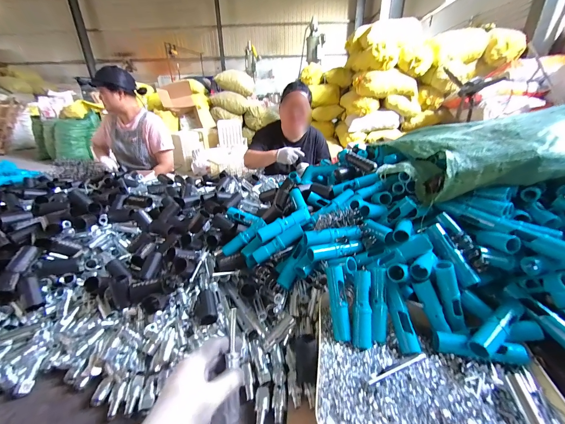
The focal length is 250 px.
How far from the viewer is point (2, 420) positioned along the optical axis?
0.375 metres

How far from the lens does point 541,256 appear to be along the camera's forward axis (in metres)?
0.416

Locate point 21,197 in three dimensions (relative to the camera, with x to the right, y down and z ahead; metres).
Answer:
(-0.878, -0.049, 0.845)

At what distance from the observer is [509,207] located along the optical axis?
48.7 cm

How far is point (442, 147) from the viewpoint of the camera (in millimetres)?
613

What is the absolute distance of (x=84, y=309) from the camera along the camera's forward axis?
0.520m

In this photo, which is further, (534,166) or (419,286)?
(534,166)

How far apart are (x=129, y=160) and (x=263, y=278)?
57.46 inches

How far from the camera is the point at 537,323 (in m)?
0.394

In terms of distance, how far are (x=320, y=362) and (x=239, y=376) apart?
0.435 feet

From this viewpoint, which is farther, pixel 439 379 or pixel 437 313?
pixel 437 313

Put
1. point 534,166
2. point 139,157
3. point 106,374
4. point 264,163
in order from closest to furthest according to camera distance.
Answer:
point 106,374, point 534,166, point 264,163, point 139,157

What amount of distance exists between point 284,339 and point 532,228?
0.480 m

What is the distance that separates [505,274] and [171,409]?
0.554 metres

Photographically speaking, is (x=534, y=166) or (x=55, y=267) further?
(x=55, y=267)

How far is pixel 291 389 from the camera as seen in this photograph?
390mm

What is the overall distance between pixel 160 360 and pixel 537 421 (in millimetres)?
541

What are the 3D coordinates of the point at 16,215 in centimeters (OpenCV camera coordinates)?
(-65.6, 1.0, 61.8)

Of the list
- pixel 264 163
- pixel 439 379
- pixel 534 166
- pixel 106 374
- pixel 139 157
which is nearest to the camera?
pixel 439 379

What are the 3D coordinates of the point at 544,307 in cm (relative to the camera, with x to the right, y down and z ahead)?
(41.8, 15.2, 40.1)

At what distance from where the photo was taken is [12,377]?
41.2cm

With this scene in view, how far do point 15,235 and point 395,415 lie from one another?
2.746ft

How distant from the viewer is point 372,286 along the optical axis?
0.442 m
